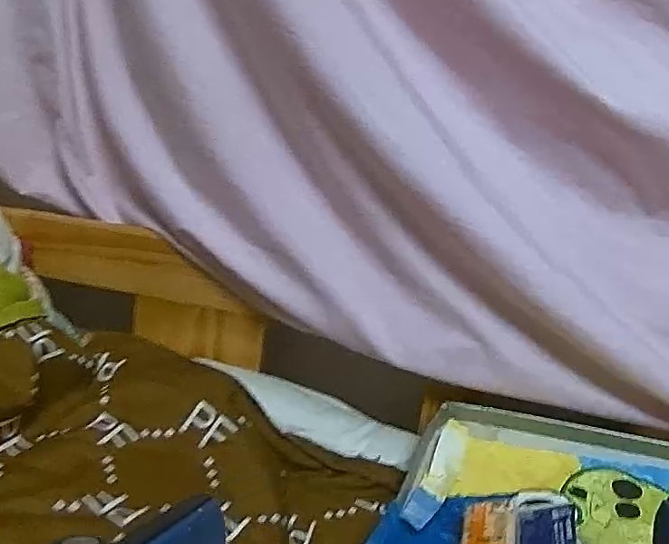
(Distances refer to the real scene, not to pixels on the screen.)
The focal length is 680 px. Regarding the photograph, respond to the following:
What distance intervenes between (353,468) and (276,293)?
0.15m

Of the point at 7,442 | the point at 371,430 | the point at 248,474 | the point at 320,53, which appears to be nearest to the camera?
the point at 7,442

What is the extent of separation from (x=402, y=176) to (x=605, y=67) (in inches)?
7.61

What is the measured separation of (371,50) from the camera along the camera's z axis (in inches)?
19.89

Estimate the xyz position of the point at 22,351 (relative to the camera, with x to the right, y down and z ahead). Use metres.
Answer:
(-0.214, 0.048, 0.420)

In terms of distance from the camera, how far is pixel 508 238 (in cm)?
49.6

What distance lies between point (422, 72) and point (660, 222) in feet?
0.79

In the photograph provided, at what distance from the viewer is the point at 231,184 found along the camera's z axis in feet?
1.75

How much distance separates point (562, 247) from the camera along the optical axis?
1.681ft

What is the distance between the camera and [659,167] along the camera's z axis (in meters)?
0.51

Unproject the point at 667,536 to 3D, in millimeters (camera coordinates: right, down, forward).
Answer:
(66, 53, 115)

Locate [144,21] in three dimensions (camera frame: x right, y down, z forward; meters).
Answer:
(-0.168, -0.215, 0.536)

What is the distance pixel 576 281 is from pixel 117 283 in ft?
1.28

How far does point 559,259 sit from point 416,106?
6.45 inches

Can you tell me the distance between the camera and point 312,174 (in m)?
0.53

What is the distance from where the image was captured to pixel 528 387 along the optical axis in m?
0.52

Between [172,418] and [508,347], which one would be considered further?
[508,347]

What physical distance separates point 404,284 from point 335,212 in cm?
7.8

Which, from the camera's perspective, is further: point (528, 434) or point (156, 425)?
point (528, 434)

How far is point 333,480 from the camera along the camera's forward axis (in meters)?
0.49

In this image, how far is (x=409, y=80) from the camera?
1.686 feet

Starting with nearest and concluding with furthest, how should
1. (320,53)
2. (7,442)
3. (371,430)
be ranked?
(7,442) < (320,53) < (371,430)

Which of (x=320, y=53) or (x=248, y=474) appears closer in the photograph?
(x=248, y=474)
